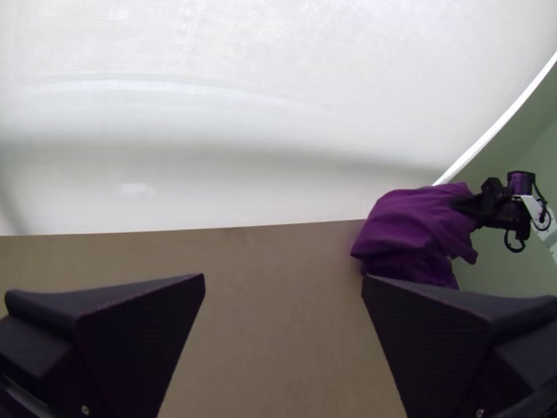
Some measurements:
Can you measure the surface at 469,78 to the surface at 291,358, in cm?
72 centimeters.
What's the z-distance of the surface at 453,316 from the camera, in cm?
5 centimeters.
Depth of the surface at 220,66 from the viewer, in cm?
31 centimeters.
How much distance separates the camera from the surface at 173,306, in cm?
8 centimeters.
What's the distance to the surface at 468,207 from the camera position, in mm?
417 millimeters.
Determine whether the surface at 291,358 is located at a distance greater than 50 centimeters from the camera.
No.
